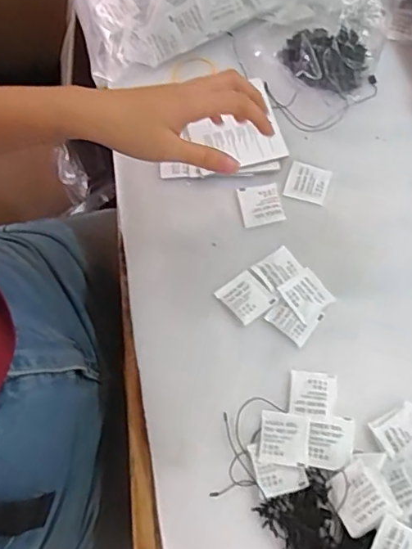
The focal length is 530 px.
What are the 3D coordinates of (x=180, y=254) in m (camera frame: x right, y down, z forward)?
(-0.024, -0.019, 0.503)

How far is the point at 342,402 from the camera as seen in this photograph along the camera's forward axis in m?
0.455

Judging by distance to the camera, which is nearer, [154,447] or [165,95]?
[165,95]

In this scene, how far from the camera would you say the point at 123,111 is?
40.8 cm

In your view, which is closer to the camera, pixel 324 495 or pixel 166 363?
pixel 324 495

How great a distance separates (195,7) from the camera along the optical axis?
0.543 m

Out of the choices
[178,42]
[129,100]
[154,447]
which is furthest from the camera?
[178,42]

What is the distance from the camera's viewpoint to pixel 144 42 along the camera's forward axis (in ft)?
1.824

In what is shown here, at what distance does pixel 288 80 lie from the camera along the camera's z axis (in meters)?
0.562

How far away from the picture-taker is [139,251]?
505 millimetres

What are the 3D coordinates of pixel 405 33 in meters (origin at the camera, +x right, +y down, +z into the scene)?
(0.224, -0.272, 0.584)

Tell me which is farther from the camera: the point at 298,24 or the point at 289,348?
the point at 298,24

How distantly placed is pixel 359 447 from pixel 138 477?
183 millimetres

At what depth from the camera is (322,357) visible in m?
0.468

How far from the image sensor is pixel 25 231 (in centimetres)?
57.3

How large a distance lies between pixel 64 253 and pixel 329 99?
320 millimetres

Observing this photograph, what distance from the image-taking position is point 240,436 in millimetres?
446

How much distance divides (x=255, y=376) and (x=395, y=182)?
0.236 m

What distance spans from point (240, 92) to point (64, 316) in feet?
0.833

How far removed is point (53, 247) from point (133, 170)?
11.8cm

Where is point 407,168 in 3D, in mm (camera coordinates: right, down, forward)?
(201, -106, 524)

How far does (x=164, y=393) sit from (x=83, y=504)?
0.387 feet

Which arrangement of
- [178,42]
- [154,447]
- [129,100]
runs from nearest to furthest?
[129,100], [154,447], [178,42]
